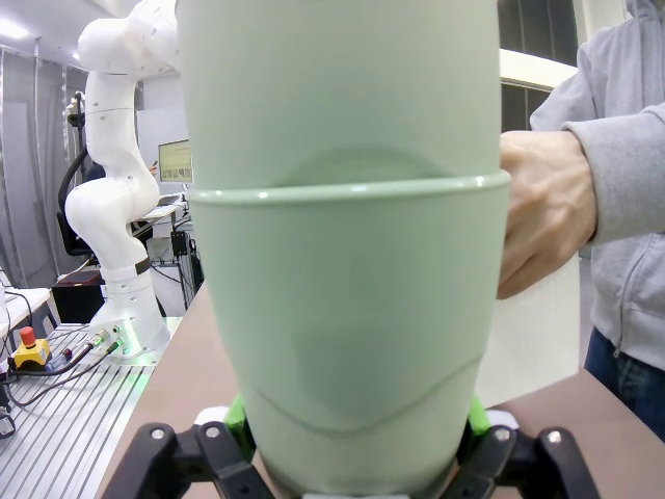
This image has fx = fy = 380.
[INFO] closest to lens, the surface at (616, 291) or the surface at (395, 428): The surface at (395, 428)
[INFO] range to the surface at (381, 264): 6cm
[INFO] camera range to the surface at (173, 117): 515cm
[INFO] depth reading for the surface at (99, 404): 59cm
[INFO] the surface at (17, 224) depth: 291cm
[INFO] depth at the surface at (26, 210): 309cm
[INFO] range the surface at (17, 224) to the surface at (381, 264): 440cm
